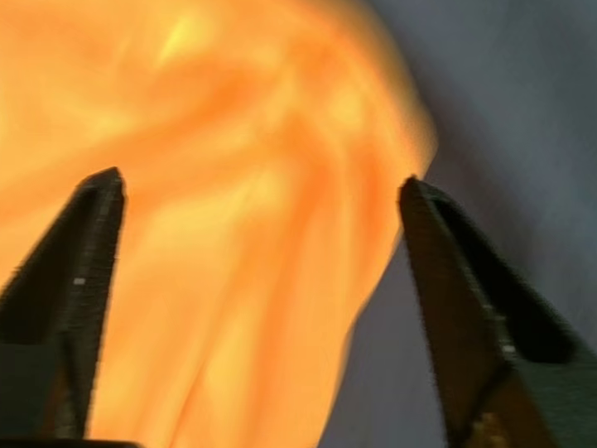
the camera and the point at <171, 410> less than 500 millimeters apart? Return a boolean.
true
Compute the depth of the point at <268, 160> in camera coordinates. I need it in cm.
approximately 19.2 centimeters
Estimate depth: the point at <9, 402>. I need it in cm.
approximately 6.1 centimeters
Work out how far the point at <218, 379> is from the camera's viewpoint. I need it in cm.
approximately 19.9 centimeters
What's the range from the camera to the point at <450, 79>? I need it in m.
approximately 0.194 meters
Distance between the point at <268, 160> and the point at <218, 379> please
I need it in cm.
approximately 8.4 centimeters
